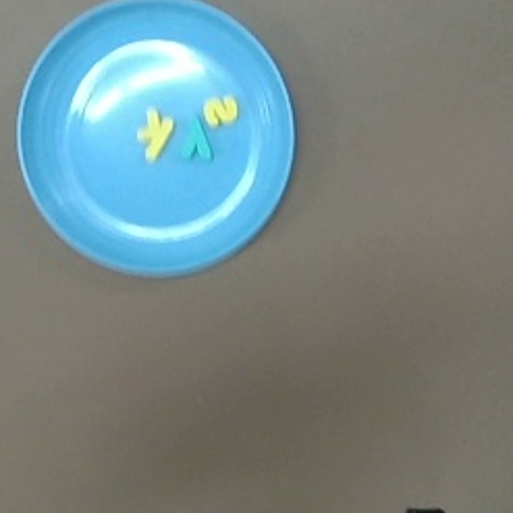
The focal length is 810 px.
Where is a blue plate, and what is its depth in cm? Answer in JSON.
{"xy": [154, 227], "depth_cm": 60.1}
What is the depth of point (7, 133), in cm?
59.9
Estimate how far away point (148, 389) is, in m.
0.62
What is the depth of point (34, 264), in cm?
61.2
